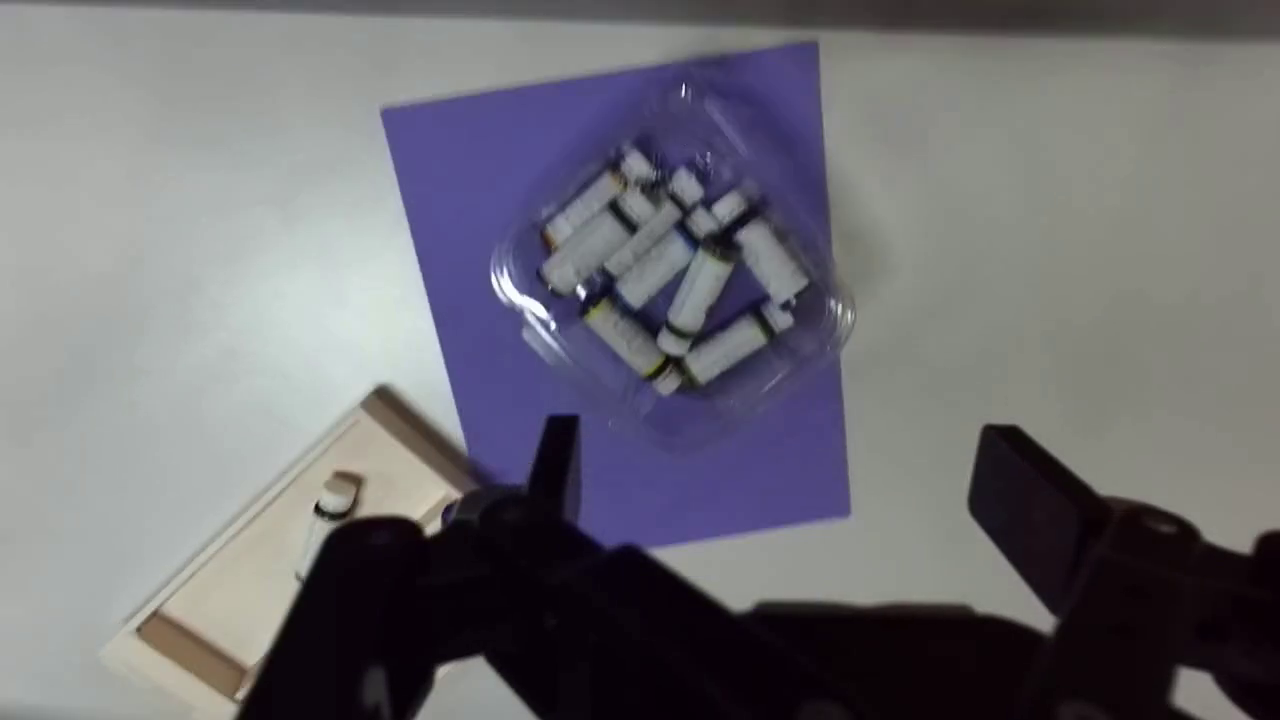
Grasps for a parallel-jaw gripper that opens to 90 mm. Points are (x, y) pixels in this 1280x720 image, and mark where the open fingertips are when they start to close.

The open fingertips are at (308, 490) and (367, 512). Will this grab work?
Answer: Yes

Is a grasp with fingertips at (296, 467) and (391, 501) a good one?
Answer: No

